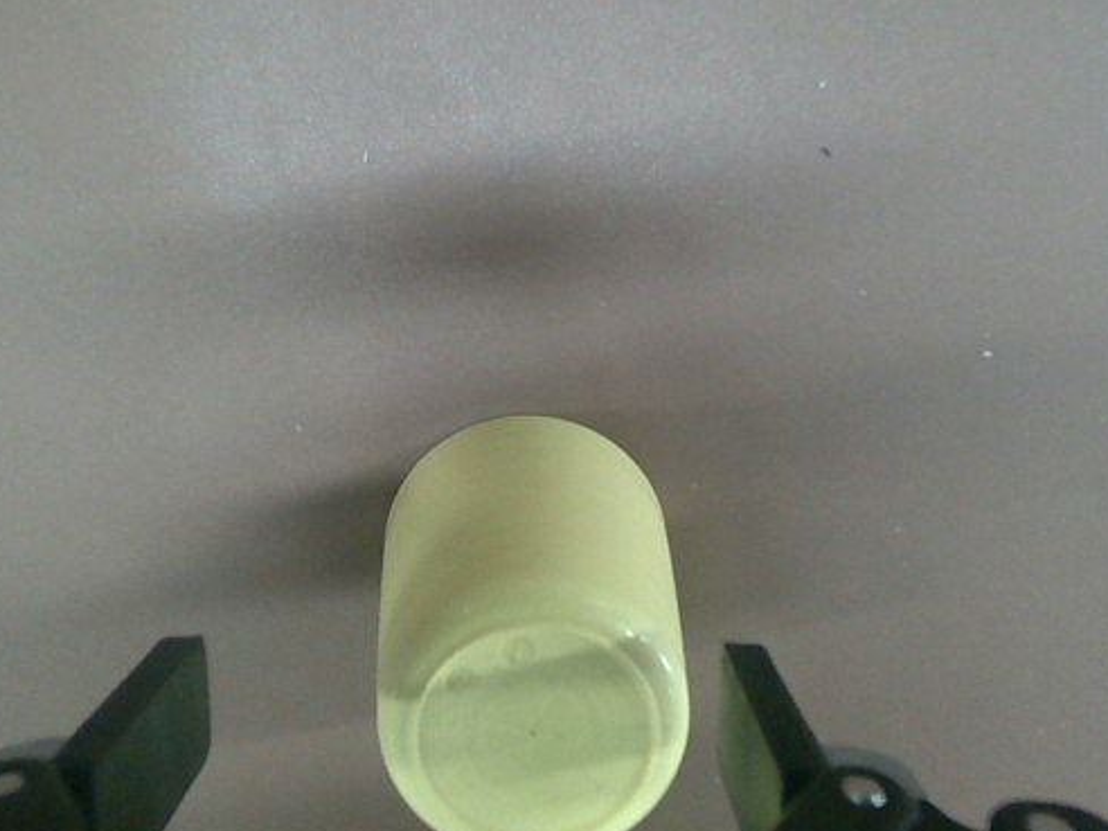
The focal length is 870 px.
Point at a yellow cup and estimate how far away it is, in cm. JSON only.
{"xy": [532, 651], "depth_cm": 14.7}
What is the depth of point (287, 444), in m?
0.23
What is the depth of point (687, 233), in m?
0.22
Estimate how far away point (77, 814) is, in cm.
10.7
